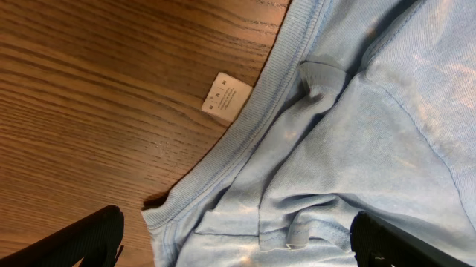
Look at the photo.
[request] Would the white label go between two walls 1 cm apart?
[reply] Nope
